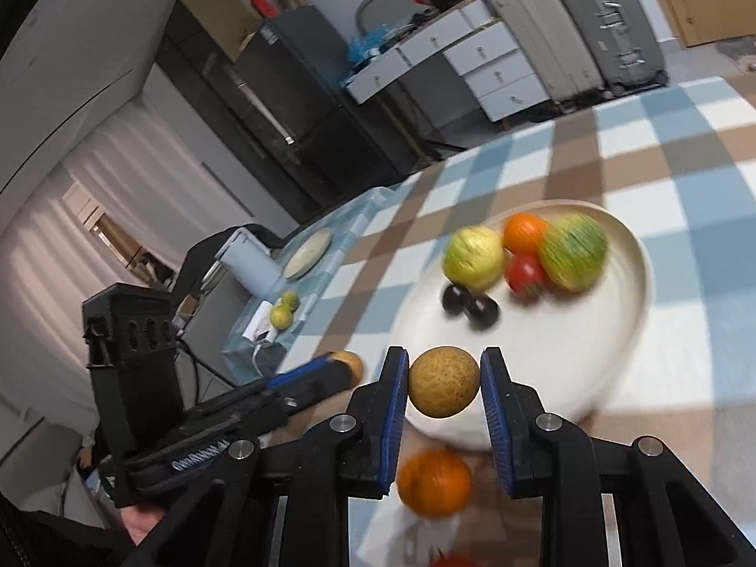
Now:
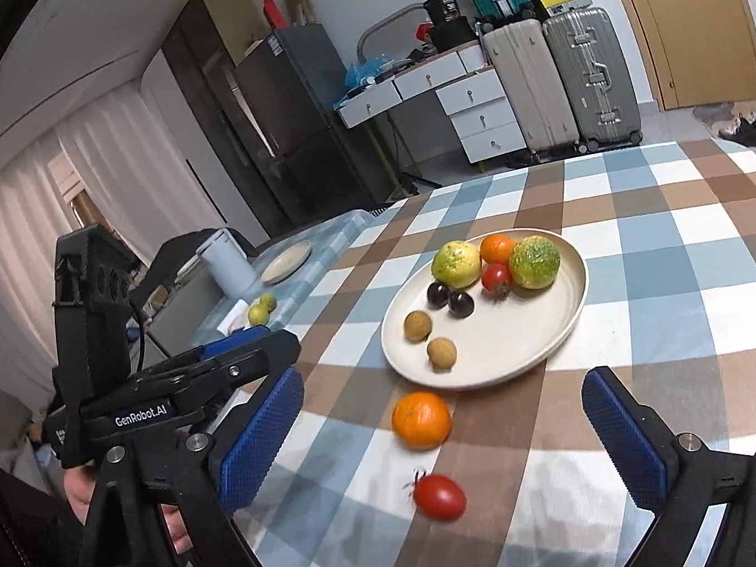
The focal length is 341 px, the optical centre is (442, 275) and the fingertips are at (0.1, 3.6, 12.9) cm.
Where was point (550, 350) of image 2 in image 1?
[605, 380]
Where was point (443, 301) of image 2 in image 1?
[460, 307]
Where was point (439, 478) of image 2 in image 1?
[457, 559]
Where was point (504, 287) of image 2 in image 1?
[535, 287]
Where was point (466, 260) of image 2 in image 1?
[485, 253]
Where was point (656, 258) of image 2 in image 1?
[730, 234]
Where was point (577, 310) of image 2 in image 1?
[638, 316]
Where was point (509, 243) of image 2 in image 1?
[539, 226]
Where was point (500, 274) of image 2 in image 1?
[530, 270]
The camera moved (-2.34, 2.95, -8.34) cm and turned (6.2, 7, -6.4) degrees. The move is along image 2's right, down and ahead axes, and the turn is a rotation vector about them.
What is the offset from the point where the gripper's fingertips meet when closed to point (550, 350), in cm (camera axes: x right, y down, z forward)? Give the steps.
Same point in image 1: (605, 380)
Lens distortion: too large to triangulate
Depth ≈ 23.9 cm
Right of the camera ≈ 8.0 cm
Down from the camera ≈ 5.5 cm
Offset = (right, down, depth) - fingertips = (8.0, 5.5, 23.9) - (0.1, 3.6, 12.9) = (7.9, 1.9, 11.0) cm
Between the fingers? no
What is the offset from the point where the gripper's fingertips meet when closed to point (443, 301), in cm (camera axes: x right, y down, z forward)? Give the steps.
Same point in image 1: (460, 307)
Lens distortion: small
With the camera's turn undone = (460, 307) rotated by (-6.2, -7, 6.4) degrees = (412, 344)
Disparity in y = 344 - 301 = 43 px
Pixels from centre = 344 - 275 = 69 px
Depth = (focal length · move down - pixels from centre · move ahead) / disparity = (341 · 2.95 - 69 · (-8.34)) / 43 = (1005.95 - (-575.46)) / 43 = 1581.41 / 43 = 36.8 cm
Right of the camera = (x - centre x) · depth / focal length = (443 - 442) · 36.8 / 341 = 0.1 cm
Down from the camera = (y - centre y) · depth / focal length = (301 - 275) · 36.8 / 341 = 2.8 cm
Offset = (right, down, depth) - fingertips = (0.1, 2.8, 36.8) - (0.1, 3.6, 12.9) = (0.0, -0.8, 23.9) cm
Between the fingers? no
